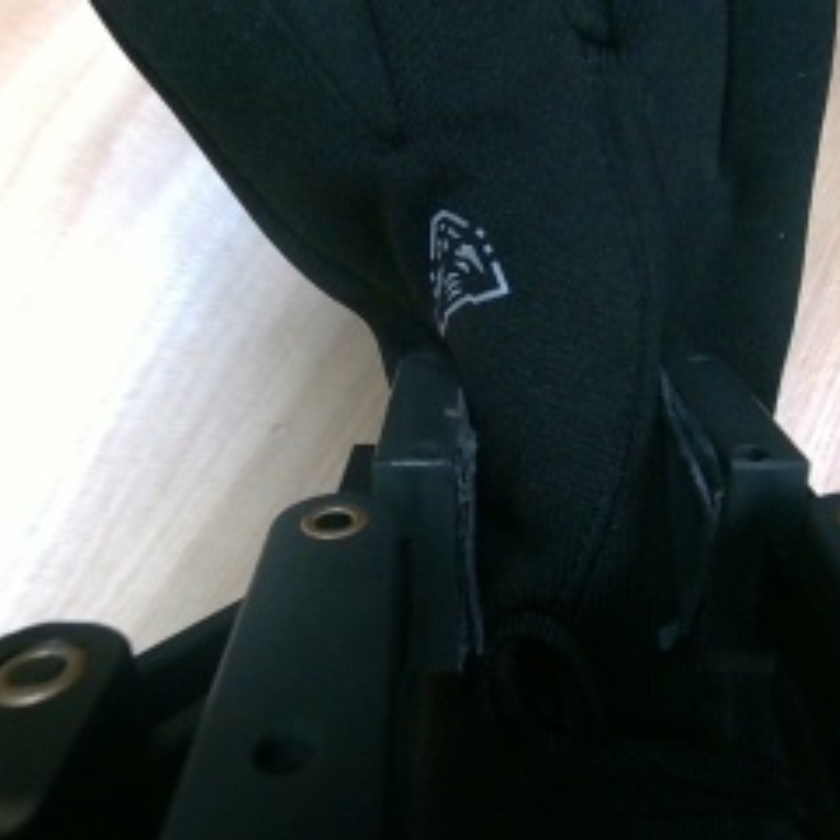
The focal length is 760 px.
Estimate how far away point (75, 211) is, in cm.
16.7
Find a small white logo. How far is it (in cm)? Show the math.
Position in the image: (470, 281)
Edge pixels: (435, 217), (472, 304)
Size in pixels = sqrt((472 - 435)^2 + (304 - 217)^2) = 95 px
Real size ≈ 1.2 cm
Depth = focal length * real size / size in pixels = 760 * 1.2 / 95 = 9.6 cm
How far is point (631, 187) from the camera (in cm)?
9.4
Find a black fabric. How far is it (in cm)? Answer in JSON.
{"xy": [523, 166], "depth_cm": 9.3}
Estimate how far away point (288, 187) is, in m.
0.101
